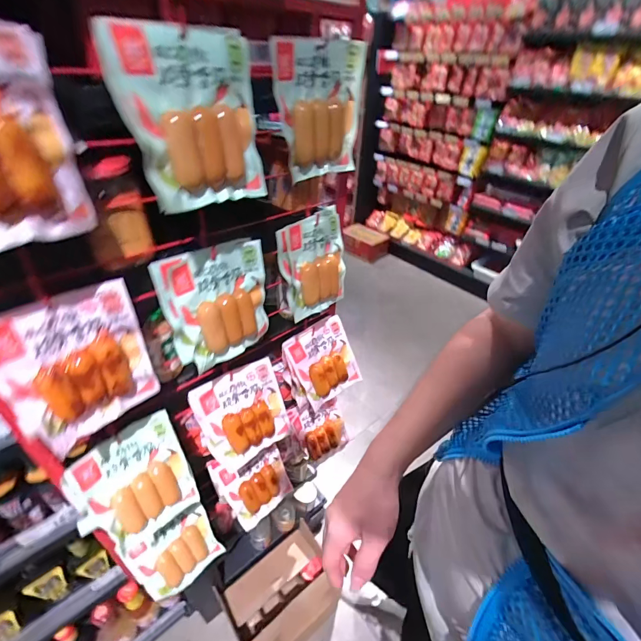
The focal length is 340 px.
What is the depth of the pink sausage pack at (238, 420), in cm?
55.3
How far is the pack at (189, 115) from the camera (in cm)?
31.4
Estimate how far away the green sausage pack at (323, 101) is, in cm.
42.9
